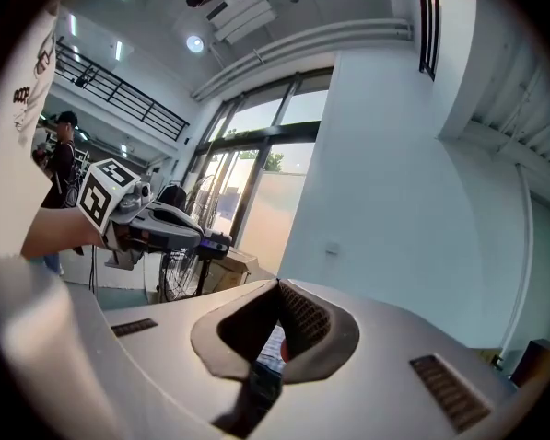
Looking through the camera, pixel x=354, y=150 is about 1.037 meters away.
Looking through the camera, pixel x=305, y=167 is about 1.643 meters away.
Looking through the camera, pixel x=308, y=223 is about 1.132 meters away.
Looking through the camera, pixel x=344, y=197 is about 1.024 meters away.
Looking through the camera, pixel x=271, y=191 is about 1.846 meters away.
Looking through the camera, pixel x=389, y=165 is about 0.870 meters away.
